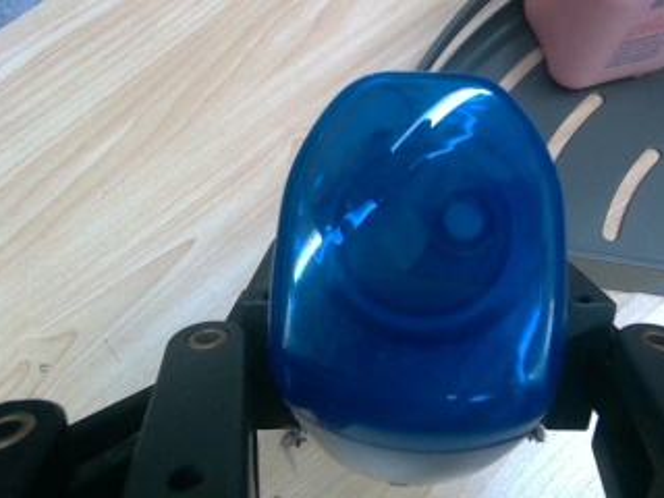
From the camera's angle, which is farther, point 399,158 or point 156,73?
point 156,73

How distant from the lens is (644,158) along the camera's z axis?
21.4 centimetres

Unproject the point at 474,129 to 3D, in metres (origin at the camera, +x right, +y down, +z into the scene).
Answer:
(0.025, -0.021, 0.077)

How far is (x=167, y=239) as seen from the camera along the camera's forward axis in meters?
0.237

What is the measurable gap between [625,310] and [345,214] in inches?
7.14

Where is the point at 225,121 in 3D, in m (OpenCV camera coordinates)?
(-0.058, -0.070, 0.253)

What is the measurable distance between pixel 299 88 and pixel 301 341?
20.7cm

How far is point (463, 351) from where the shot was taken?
0.069 m

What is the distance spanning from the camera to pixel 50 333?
0.231m

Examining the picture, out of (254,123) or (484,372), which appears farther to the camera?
(254,123)

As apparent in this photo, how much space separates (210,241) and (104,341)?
0.069 m

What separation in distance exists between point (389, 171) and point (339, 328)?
0.028m

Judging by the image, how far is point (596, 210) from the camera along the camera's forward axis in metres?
0.210

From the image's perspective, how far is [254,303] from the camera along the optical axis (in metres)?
0.083

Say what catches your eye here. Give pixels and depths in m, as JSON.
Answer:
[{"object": "shiny blue cap", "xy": [422, 258], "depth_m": 0.074}]

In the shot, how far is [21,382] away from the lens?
22.6 centimetres

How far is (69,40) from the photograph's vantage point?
28.4 centimetres

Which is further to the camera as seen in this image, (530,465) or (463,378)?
(530,465)
